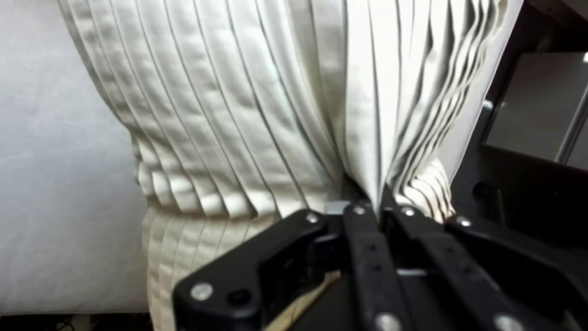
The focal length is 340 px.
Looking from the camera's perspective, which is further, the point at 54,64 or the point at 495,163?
the point at 495,163

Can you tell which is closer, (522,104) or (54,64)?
(54,64)

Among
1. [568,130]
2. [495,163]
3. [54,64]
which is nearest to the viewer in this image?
[54,64]

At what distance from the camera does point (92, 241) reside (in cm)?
50.7

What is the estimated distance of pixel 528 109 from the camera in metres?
1.358

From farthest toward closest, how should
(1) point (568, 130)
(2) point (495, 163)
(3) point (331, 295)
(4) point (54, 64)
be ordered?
(2) point (495, 163) > (1) point (568, 130) > (4) point (54, 64) > (3) point (331, 295)

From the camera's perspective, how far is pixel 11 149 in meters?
0.434

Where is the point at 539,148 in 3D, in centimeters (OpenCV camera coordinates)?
(93.4, -6.8, 129.4)

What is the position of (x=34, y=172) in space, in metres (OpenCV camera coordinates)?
(-0.350, 0.008, 0.451)

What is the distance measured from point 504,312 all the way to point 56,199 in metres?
0.550

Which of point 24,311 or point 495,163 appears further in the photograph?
point 495,163

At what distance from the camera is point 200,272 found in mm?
93

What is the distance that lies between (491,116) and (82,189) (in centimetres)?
160.8

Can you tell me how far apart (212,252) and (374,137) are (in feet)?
0.320

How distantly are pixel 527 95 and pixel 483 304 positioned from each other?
1.612m

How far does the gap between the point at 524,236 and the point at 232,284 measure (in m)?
0.097

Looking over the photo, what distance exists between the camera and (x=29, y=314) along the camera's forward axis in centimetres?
50.9

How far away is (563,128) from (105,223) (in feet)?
4.794

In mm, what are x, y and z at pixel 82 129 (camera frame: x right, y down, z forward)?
(-294, -51, 463)

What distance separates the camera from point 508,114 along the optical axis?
144.8 cm

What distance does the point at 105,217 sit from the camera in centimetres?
50.5

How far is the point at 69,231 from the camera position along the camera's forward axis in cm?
49.0

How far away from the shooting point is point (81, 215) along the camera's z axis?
49.0 cm
